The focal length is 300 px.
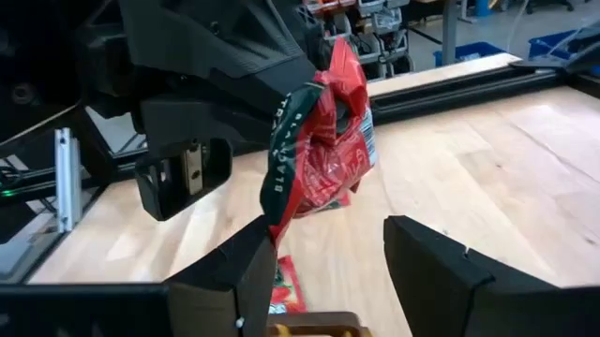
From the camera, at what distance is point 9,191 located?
0.50 m

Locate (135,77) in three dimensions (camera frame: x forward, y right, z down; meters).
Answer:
(0.121, -0.066, -0.037)

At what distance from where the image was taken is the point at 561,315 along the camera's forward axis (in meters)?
0.04

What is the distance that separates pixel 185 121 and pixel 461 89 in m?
0.46

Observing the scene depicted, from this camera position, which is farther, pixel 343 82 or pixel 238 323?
pixel 343 82

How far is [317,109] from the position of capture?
0.291 feet

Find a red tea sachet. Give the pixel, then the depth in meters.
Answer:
(322, 149), 0.097 meters

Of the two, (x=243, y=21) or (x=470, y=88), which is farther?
(x=470, y=88)

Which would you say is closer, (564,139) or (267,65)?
(267,65)

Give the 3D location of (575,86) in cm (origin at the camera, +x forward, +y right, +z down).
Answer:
(41.5, 37.6, -11.4)

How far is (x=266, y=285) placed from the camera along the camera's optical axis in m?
0.09

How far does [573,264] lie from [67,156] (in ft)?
1.92

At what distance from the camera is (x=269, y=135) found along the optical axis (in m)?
0.11

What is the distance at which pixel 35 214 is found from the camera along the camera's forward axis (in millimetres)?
461

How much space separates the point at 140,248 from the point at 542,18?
382.4cm

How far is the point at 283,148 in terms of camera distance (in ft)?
0.29

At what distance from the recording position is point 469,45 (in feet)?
8.00

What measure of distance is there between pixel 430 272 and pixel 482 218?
24.2 centimetres
